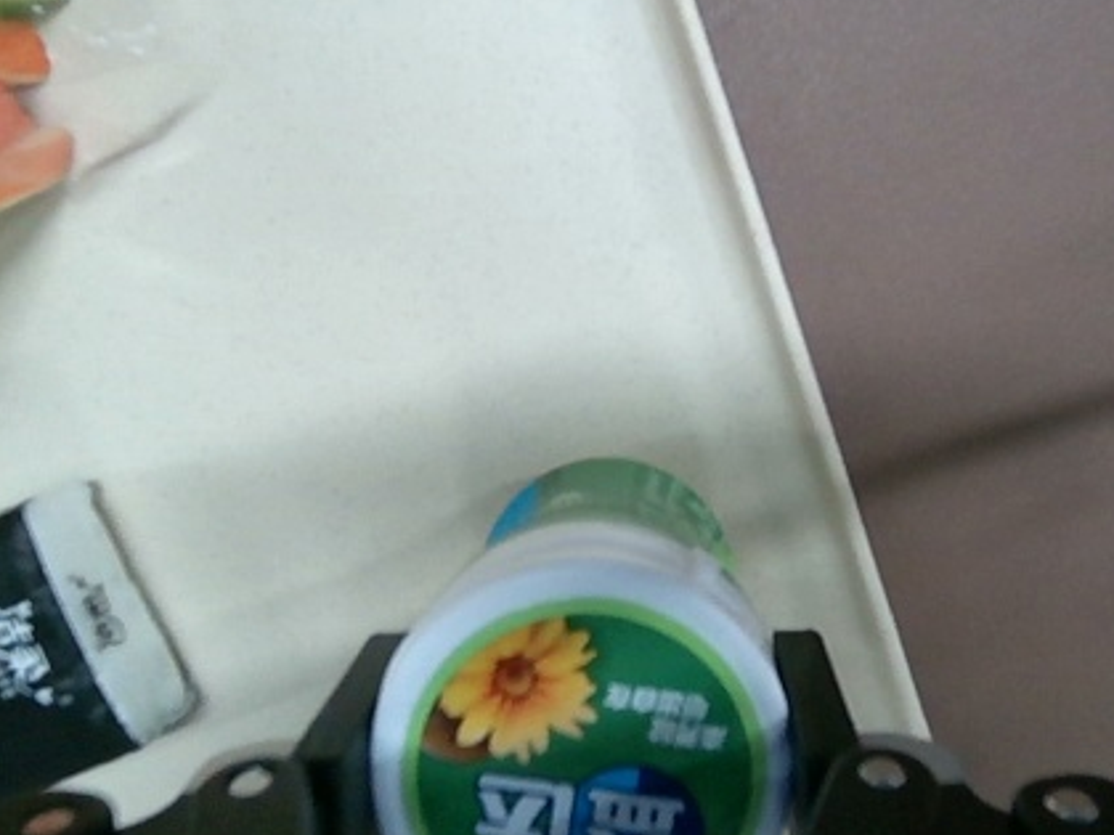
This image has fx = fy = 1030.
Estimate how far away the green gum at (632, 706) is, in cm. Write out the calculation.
Actual size: about 5.0 cm
Edge pixels: (377, 706), (786, 706)
Size in the image = 786 - 377 = 409 px
Depth = focal length * actual size / size in the image = 1030 * 5.0 / 409 = 12.6 cm
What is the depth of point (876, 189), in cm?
21.0
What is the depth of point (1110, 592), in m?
0.218
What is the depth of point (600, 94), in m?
0.207
